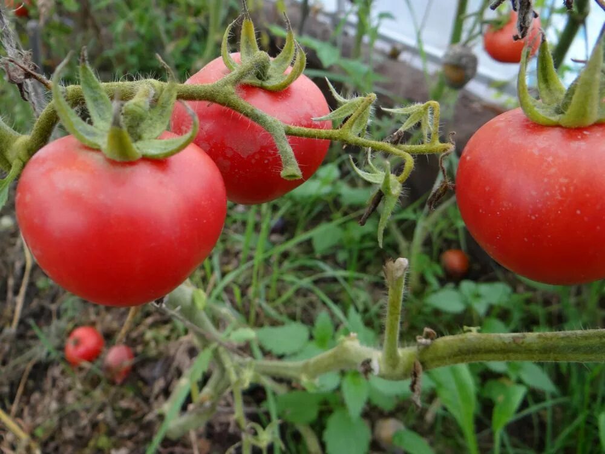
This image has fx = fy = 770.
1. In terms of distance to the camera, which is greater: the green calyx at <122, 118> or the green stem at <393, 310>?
The green stem
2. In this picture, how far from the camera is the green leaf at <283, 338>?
About 432 mm
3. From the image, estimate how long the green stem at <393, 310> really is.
About 42 mm
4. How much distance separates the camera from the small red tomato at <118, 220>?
About 222 mm
